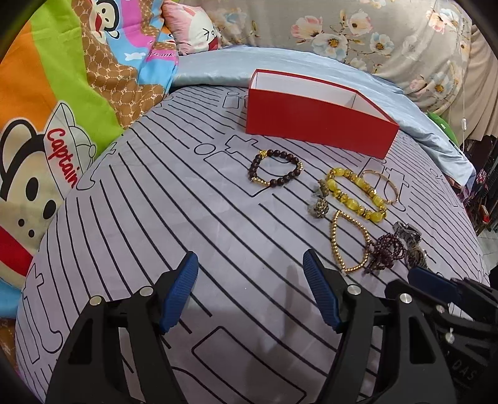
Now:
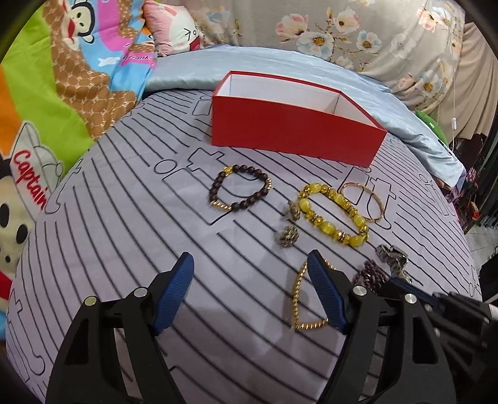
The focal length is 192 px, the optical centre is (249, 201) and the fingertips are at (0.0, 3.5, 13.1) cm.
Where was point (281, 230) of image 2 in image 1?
[313, 203]
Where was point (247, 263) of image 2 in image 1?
[287, 229]
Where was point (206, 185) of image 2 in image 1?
[245, 165]
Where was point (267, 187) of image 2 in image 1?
[299, 168]
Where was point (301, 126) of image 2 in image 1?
[326, 119]
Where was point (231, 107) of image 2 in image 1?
[265, 99]
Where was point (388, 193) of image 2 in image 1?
[402, 181]
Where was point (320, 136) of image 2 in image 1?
[342, 128]
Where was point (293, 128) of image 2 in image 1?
[318, 120]
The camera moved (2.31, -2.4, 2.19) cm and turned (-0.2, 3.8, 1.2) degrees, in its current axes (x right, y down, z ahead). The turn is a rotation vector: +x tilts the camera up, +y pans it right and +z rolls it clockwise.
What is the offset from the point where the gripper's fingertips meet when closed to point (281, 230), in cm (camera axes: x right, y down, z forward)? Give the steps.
Same point in image 1: (313, 203)
Lens distortion: small
Corrected for the turn = (313, 203) rotated by (0.2, -3.8, -1.2) degrees = (299, 201)
Disparity in y = 201 - 230 = -29 px
Pixels from centre = 201 - 201 = 0 px
Depth = (focal length * move down - pixels from centre * move ahead) / disparity = (192 * (-2.4) - 0 * 2.19) / (-29) = (-460.8 - 0) / (-29) = -460.8 / (-29) = 15.9 cm
Right of the camera = (x - centre x) * depth / focal length = (281 - 249) * 15.9 / 192 = 2.6 cm
Down from the camera = (y - centre y) * depth / focal length = (230 - 201) * 15.9 / 192 = 2.4 cm
From the fingertips = (right, down, depth) - fingertips = (2.6, 2.4, 15.9) - (0.0, 3.5, 13.1) = (2.6, -1.1, 2.8) cm
Would the fingertips close on that exact spot? no
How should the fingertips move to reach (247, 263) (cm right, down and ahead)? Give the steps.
Same point in image 1: (287, 229)
Lens distortion: small
Corrected for the turn = (287, 229) rotated by (0.2, -3.8, -1.2) degrees = (274, 227)
Disparity in y = 227 - 263 = -36 px
Pixels from centre = 227 - 201 = 26 px
Depth = (focal length * move down - pixels from centre * move ahead) / disparity = (192 * (-2.4) - 26 * 2.19) / (-36) = (-460.8 - 56.94) / (-36) = -517.74 / (-36) = 14.4 cm
Right of the camera: about -0.1 cm
Down from the camera: about 4.8 cm
From the fingertips = (right, down, depth) - fingertips = (-0.1, 4.8, 14.4) - (0.0, 3.5, 13.1) = (-0.1, 1.3, 1.3) cm
Would the fingertips close on that exact spot? maybe
